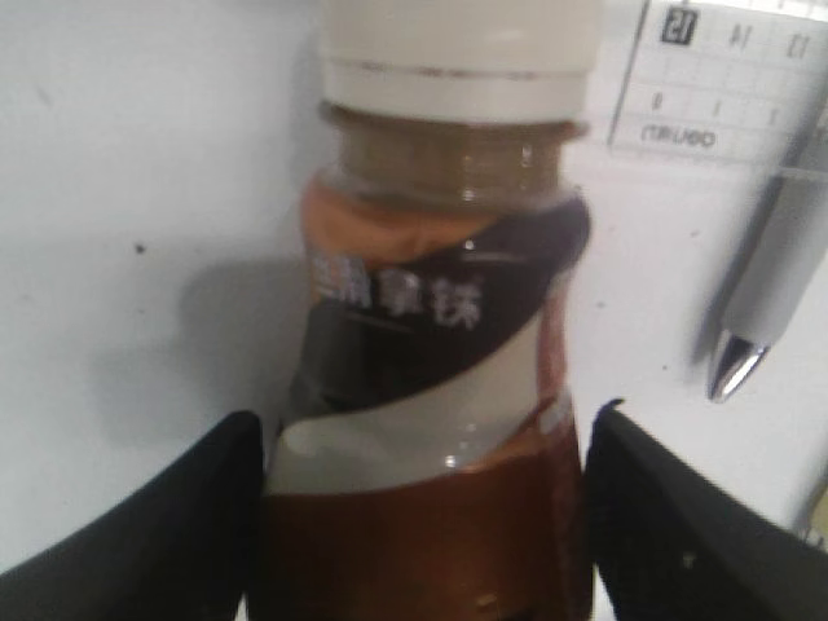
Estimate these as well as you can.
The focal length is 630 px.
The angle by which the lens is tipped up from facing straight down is 28 degrees.
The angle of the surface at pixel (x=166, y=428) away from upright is 90 degrees.
